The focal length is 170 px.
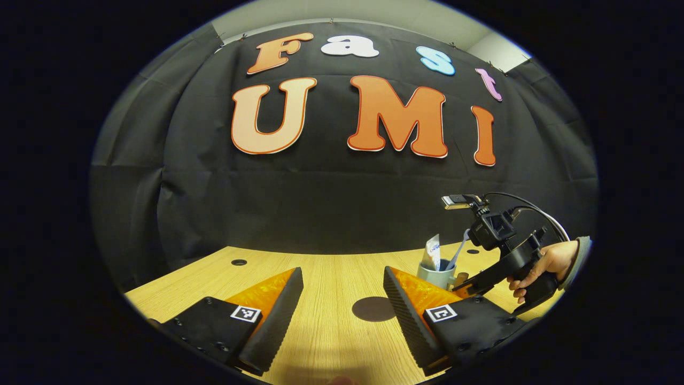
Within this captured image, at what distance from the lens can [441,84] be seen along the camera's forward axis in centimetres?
48.5

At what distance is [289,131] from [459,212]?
0.723 metres

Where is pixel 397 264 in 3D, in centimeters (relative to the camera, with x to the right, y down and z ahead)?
(18.6, 26.2, 50.9)

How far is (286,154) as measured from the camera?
1.651 ft

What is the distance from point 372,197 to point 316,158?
22.8 centimetres

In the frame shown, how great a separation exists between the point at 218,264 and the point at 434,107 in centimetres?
99.8

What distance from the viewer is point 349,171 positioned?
0.527 m

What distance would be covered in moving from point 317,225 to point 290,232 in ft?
0.325

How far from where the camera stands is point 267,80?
1.503 ft

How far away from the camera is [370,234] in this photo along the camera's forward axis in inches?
22.73

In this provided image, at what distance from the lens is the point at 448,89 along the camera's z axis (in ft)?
1.598

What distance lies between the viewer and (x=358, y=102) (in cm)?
48.7

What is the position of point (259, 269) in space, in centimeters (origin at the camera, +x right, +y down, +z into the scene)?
(-25.5, 25.7, 43.6)

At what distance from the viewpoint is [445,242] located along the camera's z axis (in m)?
0.606

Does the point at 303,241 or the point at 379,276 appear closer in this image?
the point at 379,276

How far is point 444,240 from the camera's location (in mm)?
605

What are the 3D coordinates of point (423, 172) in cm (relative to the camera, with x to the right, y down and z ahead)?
(28.4, -9.4, 54.6)

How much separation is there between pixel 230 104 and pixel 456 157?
91.0 cm

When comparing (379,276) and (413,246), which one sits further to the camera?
(413,246)

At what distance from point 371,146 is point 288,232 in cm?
42.4
